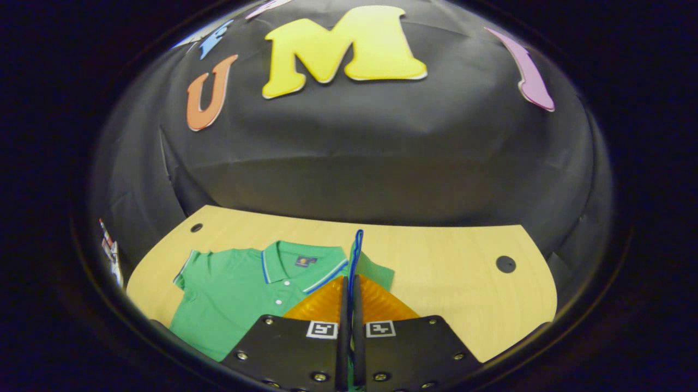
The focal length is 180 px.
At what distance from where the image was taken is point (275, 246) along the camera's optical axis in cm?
33.1

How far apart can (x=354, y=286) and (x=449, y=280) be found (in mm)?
219

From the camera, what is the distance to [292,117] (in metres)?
0.320

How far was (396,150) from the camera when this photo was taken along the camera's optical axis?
0.311m

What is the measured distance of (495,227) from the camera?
1.090 ft

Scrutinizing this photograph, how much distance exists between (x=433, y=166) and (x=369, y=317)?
317mm

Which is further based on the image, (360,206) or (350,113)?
(360,206)

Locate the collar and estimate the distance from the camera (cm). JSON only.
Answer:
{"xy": [306, 267], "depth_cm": 29.0}

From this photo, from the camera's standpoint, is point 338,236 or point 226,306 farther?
point 338,236

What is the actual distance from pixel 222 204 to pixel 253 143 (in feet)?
1.104

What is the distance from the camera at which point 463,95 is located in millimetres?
214

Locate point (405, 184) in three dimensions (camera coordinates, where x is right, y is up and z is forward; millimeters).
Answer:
(116, 38, 346)

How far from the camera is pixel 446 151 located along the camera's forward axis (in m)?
0.286

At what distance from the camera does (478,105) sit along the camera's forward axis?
21.3 centimetres

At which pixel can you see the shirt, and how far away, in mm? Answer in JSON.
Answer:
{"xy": [240, 294], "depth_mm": 231}

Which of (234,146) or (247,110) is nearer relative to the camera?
(247,110)

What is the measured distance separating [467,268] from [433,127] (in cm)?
30.3

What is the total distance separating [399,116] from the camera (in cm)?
27.4

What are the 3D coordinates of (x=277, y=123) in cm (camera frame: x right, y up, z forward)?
(-16.2, 19.6, 33.3)
